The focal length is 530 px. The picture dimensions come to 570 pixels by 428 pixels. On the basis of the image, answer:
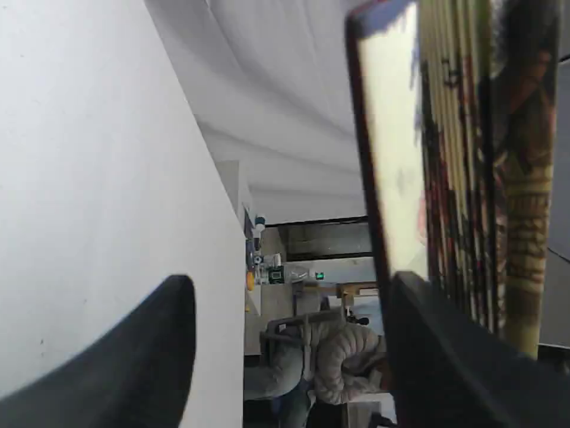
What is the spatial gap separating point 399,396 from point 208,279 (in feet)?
1.676

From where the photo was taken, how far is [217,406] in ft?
2.038

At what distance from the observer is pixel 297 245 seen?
660.2 centimetres

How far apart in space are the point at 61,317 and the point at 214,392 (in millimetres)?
371

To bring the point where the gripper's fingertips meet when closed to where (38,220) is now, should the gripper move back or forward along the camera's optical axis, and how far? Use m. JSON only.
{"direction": "forward", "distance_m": 0.136}

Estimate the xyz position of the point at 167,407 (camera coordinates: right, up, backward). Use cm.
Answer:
(-2.1, -3.4, -9.8)

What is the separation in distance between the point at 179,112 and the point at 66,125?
0.242m

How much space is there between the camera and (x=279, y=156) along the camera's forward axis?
6.408 ft

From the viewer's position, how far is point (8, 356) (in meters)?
0.234

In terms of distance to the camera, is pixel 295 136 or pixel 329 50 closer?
pixel 329 50

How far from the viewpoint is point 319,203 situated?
2.337 metres

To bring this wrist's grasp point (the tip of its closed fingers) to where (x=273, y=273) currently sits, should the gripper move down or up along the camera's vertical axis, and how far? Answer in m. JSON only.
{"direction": "down", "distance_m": 0.189}

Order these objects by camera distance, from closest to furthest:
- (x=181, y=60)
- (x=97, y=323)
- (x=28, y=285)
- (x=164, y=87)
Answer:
1. (x=28, y=285)
2. (x=97, y=323)
3. (x=164, y=87)
4. (x=181, y=60)

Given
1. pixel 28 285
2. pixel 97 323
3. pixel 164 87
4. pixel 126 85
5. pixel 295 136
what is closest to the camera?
pixel 28 285

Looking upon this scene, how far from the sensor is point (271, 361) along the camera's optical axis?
302.9cm

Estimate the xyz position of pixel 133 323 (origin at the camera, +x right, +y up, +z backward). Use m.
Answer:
(-0.026, -0.019, -0.093)

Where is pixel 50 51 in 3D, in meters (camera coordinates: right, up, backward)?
(-0.120, 0.083, -0.271)

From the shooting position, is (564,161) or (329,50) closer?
(329,50)

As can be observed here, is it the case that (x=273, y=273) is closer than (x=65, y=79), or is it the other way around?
(x=65, y=79)

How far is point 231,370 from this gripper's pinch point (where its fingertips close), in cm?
63.0

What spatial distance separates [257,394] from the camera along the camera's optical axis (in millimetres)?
2927

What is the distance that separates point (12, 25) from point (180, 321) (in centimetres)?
20.1

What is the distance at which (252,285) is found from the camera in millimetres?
1884

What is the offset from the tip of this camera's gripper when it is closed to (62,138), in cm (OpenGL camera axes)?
(-11.9, 6.2, -15.7)

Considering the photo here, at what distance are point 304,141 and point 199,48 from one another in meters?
0.566

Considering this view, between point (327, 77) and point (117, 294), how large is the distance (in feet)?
4.371

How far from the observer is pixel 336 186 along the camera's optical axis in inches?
86.86
